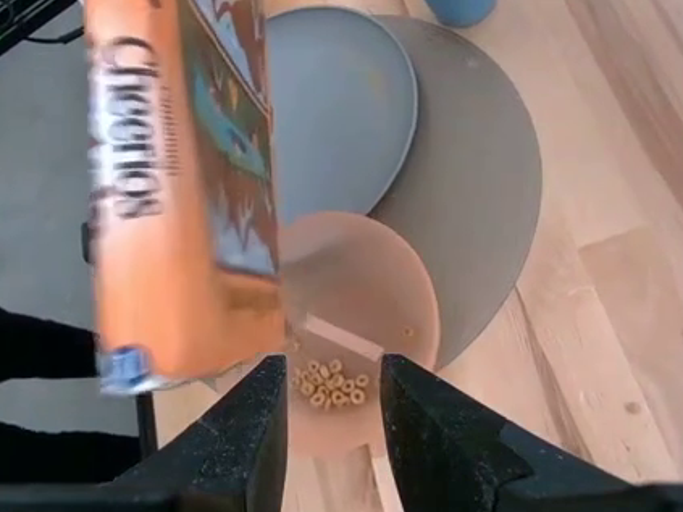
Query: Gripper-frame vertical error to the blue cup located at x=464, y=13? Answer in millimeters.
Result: up 116
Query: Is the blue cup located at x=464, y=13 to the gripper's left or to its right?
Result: right
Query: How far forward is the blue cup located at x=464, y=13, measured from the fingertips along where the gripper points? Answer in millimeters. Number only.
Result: 392
